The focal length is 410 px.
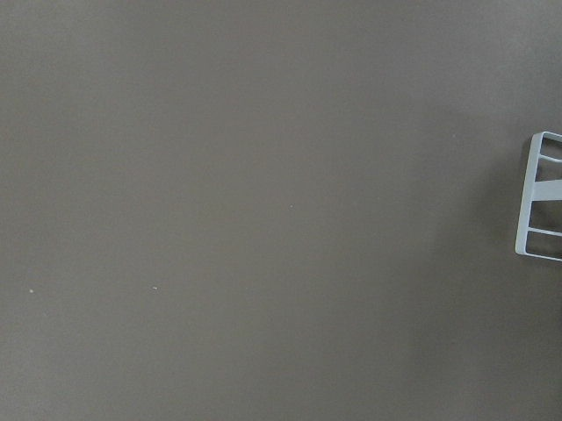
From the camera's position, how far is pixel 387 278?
0.41 metres

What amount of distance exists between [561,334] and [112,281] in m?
0.47

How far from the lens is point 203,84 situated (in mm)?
391

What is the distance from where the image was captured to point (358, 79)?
1.347 ft

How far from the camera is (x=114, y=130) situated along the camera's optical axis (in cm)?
38.0

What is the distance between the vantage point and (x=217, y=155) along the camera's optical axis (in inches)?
15.43

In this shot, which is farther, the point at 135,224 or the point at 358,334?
the point at 358,334

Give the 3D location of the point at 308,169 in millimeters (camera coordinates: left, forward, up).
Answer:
(-27, 403, 43)

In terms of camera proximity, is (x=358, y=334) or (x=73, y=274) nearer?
(x=73, y=274)

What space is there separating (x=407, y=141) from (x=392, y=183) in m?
0.05

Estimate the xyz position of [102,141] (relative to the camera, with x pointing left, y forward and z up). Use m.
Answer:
(0.166, 0.378, 0.066)

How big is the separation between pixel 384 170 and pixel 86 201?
287mm

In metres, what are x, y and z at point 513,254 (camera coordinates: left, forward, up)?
(-0.245, 0.430, -0.044)

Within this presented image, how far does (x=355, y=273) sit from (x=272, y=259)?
0.277ft

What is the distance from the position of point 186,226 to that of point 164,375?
0.14 meters

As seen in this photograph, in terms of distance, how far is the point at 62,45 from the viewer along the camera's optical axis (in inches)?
14.74

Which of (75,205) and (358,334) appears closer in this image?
(75,205)

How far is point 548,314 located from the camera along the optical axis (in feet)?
1.43

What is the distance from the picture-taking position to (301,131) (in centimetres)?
40.3

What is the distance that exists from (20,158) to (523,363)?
0.54 m

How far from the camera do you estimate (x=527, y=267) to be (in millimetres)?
432
